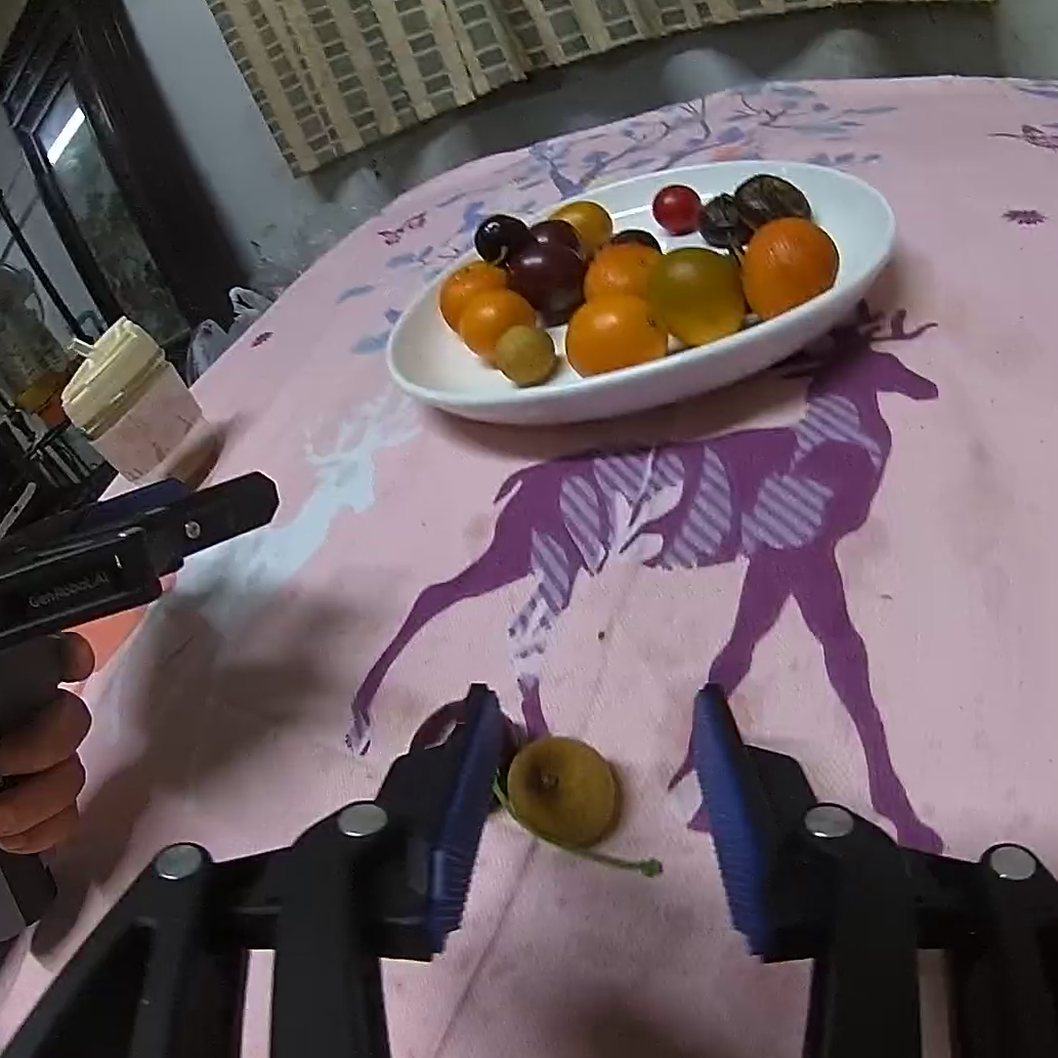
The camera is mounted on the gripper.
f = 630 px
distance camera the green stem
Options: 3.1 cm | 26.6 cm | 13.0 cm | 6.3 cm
13.0 cm
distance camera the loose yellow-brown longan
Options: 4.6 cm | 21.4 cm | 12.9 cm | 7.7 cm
12.9 cm
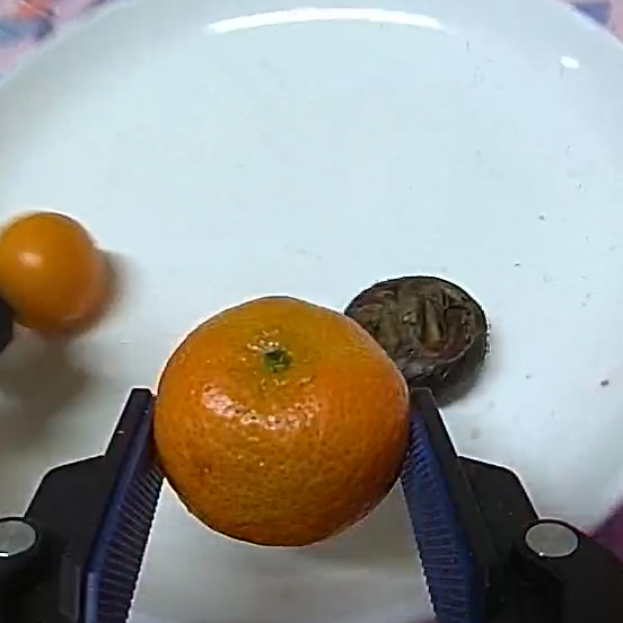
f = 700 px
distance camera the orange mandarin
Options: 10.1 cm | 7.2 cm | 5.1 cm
10.1 cm
